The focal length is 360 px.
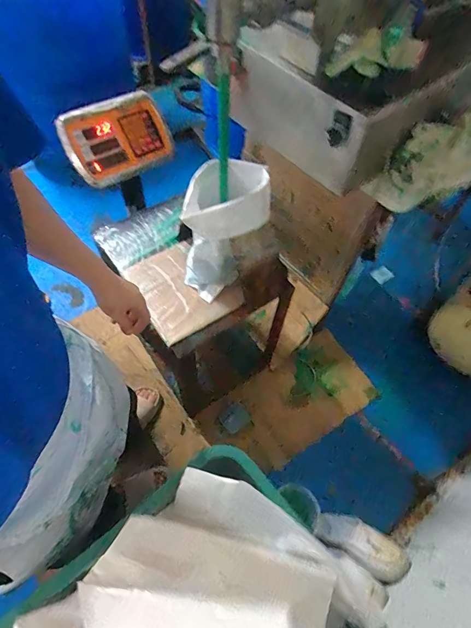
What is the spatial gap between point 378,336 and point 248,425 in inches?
24.46

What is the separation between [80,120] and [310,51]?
51.7cm

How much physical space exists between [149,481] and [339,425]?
2.067 ft

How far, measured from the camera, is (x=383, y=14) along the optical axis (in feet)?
1.718

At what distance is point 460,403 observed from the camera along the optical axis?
3.973 feet

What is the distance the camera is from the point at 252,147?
0.953 m

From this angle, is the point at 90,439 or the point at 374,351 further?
the point at 374,351

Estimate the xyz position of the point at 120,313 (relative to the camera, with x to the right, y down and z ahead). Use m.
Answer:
(-0.179, -0.001, 0.566)

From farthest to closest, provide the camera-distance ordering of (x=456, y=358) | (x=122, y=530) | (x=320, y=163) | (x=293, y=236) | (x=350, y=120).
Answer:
(x=456, y=358)
(x=293, y=236)
(x=320, y=163)
(x=350, y=120)
(x=122, y=530)

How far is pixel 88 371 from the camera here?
0.509m

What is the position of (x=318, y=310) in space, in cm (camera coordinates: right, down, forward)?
(26.7, -1.0, 117.5)

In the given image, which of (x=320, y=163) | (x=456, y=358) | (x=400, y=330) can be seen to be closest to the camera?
(x=320, y=163)

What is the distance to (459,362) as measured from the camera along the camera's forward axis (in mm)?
1197

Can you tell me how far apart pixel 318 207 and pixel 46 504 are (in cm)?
83.7

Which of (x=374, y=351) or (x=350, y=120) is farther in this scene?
(x=374, y=351)

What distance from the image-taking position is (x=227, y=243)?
673 mm

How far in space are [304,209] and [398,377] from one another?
75.4cm

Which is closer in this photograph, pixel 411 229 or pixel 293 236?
pixel 293 236

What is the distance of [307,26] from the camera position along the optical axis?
51.5 cm

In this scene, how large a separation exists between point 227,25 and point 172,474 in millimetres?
1046

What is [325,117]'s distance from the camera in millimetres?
566

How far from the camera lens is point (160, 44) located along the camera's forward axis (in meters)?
1.664

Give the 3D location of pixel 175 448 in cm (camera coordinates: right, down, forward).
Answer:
(-18.4, 41.0, 110.8)
